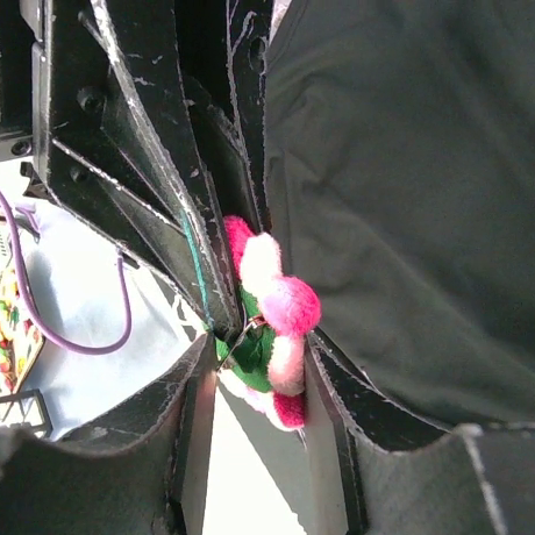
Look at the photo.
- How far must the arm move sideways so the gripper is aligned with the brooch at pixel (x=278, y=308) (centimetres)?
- Right: 0.6 centimetres.
